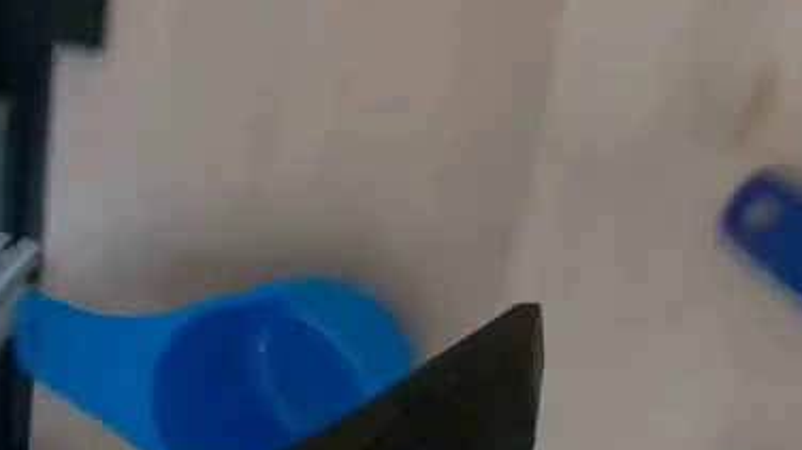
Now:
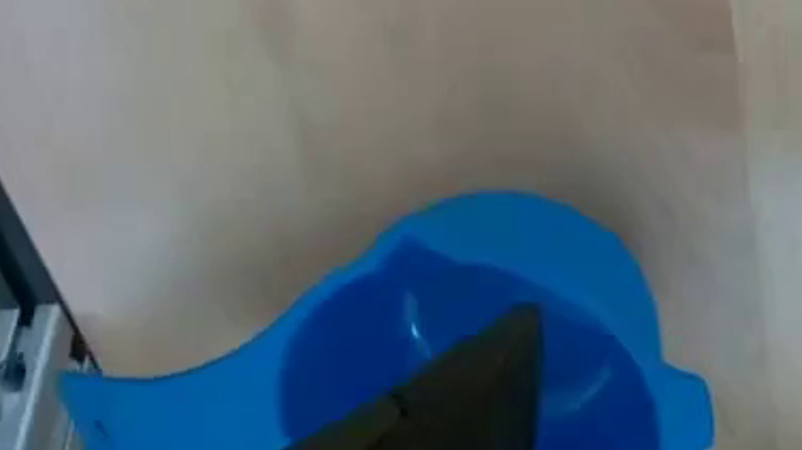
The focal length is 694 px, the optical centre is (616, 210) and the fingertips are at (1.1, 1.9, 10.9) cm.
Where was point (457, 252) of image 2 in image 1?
[306, 311]
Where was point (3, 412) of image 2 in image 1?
out of view
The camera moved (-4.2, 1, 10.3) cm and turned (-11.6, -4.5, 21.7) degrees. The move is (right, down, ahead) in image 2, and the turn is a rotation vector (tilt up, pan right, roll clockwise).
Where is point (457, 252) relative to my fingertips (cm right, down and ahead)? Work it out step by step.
Match in image 1: (306, 311)
Lens distortion: small
With the camera's turn undone = (306, 311) rotated by (11.6, 4.5, -21.7) degrees = (405, 264)
Shift in x = 405 − 457 = -52 px
Pixels from centre = 405 − 616 = -211 px
Depth = (focal length × move right − pixels from centre × move ahead) / shift = (694 × (-4.2) − (-211) × 10.3) / (-52) = (-2914.8 − (-2173.3)) / (-52) = -741.5 / (-52) = 14.3 cm
Right of the camera = (x − centre x) × depth / focal length = (457 − 616) × 14.3 / 694 = -3.3 cm
Down from the camera = (y − centre y) × depth / focal length = (252 − 210) × 14.3 / 694 = 0.9 cm
Offset = (right, down, depth) − fingertips = (-3.3, 0.9, 14.3) − (1.1, 1.9, 10.9) = (-4.4, -1.0, 3.4) cm
Between the fingers? no
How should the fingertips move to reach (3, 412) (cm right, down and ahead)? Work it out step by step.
Match in image 1: out of view, so can't triangulate
Depth by eye ≈ 18.2 cm
Right of the camera ≈ -16.3 cm
Down from the camera ≈ 5.4 cm
Offset = (right, down, depth) − fingertips = (-16.3, 5.4, 18.2) − (1.1, 1.9, 10.9) = (-17.4, 3.5, 7.3) cm
Between the fingers? no
